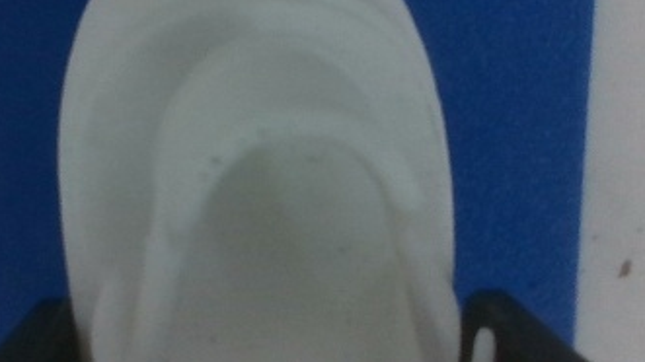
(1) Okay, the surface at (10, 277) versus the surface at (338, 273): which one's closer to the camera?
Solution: The surface at (338, 273).
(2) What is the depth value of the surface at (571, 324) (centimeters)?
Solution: 15.1 centimeters.
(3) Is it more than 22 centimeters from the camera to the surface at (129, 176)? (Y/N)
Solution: N.
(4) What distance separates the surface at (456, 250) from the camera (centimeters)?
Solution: 14.5 centimeters.
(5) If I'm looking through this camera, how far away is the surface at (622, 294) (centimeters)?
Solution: 15.0 centimeters.
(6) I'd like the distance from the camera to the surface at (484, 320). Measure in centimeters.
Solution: 11.1 centimeters.
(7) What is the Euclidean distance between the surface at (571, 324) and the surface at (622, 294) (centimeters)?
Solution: 0.9 centimeters.
